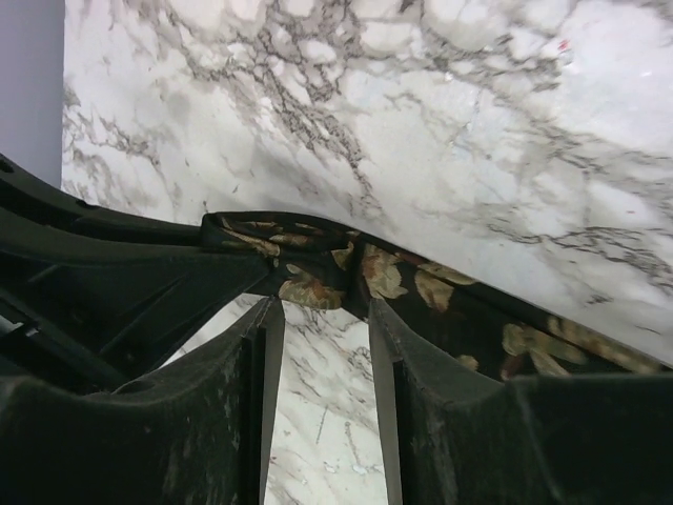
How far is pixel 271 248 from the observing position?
0.191 metres

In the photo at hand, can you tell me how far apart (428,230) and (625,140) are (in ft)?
0.263

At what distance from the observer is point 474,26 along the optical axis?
162 millimetres

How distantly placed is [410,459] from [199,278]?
0.141m

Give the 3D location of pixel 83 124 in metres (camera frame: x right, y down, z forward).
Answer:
(-0.243, -0.124, 0.386)

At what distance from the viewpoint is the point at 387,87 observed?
18.9cm

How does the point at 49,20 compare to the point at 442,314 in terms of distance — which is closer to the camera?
the point at 442,314

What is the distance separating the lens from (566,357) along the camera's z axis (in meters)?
0.147

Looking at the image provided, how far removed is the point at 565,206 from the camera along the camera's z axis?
0.501ft

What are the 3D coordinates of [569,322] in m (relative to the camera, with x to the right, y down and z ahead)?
(0.088, 0.026, 0.156)

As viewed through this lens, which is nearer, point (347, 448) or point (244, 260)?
point (244, 260)

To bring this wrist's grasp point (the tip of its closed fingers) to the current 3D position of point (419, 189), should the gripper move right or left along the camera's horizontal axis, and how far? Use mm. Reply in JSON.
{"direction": "right", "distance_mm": 42}

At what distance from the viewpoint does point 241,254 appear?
0.615 ft

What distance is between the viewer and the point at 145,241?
0.610 ft

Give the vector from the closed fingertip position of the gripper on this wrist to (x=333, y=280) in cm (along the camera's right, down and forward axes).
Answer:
(0.3, -0.7, 5.2)

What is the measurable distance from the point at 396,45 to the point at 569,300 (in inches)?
5.11

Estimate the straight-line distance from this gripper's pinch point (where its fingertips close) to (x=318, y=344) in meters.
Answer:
0.100

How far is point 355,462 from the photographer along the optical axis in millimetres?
240

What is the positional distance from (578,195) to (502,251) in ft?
0.116

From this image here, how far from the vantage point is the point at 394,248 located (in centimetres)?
19.8

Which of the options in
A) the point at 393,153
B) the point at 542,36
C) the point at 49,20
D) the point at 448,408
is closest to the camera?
the point at 448,408

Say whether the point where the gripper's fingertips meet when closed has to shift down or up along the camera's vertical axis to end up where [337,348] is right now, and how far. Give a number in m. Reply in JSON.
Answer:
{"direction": "down", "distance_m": 0.033}

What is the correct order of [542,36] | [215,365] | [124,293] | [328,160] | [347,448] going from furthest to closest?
[347,448] > [328,160] > [124,293] > [542,36] > [215,365]

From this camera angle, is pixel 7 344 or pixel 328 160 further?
pixel 328 160

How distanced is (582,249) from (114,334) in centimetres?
18.9

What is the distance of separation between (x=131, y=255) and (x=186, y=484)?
12.1 cm

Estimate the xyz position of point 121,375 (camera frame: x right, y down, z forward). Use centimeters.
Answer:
(-9.3, 5.1, 17.3)
